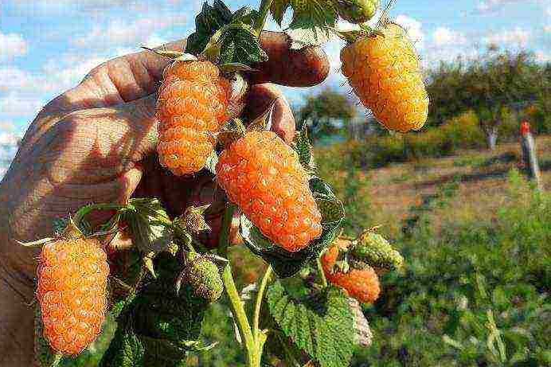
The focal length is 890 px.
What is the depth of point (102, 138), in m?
0.37
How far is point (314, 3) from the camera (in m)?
0.33
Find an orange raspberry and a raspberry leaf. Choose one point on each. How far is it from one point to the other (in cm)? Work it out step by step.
Orange raspberry: pixel (270, 188), depth ≈ 28.9 cm
Raspberry leaf: pixel (310, 251), depth ≈ 32.3 cm
Gap in the image plane ≈ 2.8 cm
Depth gap = 32.3 - 28.9 = 3.4 cm
Total distance = √(gap in the image plane² + depth gap²) = √(2.8² + 3.4²) = 4.4 cm
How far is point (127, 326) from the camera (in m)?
0.36
